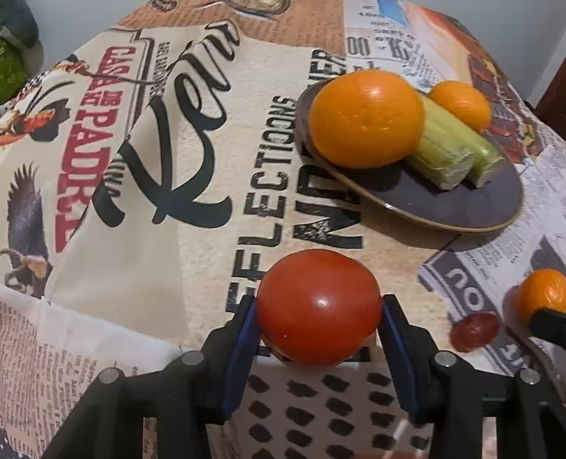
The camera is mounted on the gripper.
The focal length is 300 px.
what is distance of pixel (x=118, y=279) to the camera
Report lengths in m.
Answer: 0.132m
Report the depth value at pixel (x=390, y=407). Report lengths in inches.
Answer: 4.4in
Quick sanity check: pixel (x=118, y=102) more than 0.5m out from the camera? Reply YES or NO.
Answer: NO
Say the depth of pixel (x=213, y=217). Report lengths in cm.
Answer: 16.4cm
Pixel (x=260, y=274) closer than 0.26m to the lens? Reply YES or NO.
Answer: YES
